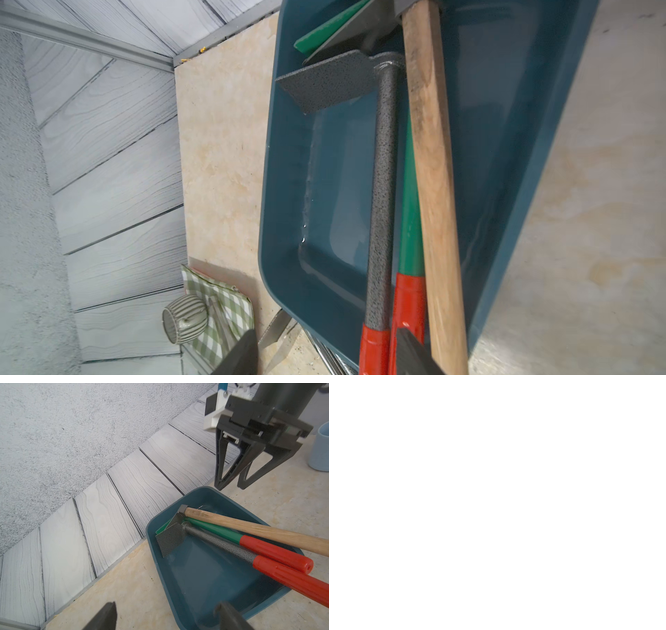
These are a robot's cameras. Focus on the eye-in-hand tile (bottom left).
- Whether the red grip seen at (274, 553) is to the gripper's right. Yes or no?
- Yes.
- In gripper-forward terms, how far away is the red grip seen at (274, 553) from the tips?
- About 126 mm.
